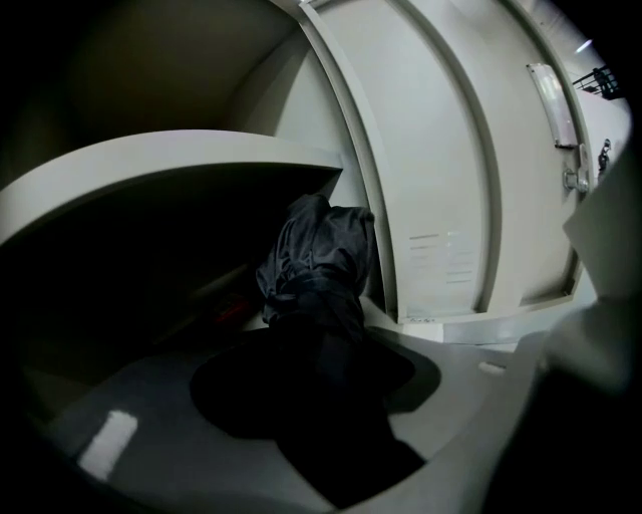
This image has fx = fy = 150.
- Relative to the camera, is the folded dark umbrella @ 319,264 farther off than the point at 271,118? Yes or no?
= No.
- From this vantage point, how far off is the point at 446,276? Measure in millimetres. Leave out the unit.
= 130
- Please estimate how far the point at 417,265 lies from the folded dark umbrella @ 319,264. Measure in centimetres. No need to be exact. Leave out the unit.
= 11
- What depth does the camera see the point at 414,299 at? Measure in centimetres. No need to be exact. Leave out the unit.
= 16
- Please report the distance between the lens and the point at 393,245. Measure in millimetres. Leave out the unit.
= 147
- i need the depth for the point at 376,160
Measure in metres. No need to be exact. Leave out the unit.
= 0.11
